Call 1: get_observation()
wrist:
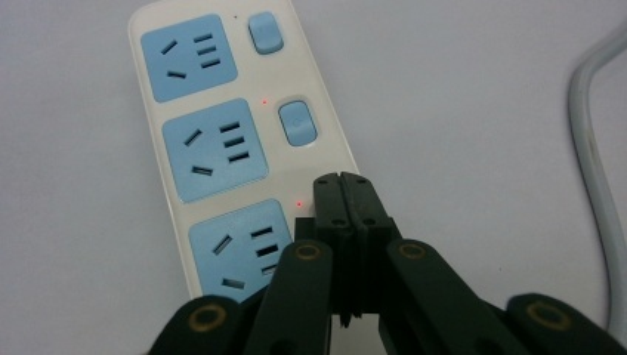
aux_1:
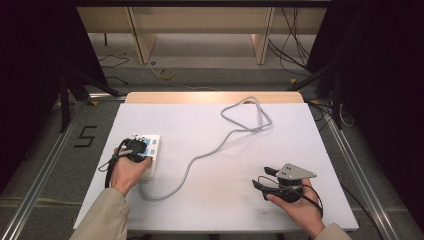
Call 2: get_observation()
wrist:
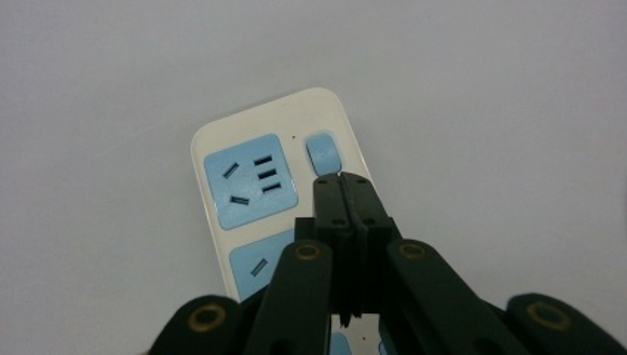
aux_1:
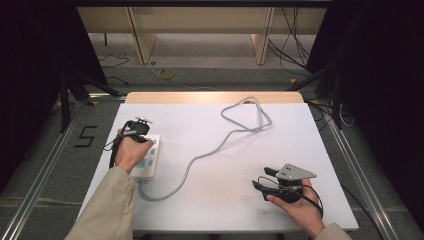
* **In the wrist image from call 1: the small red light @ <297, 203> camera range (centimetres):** 11.6
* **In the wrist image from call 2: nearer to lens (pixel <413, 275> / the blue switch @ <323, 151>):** pixel <413, 275>
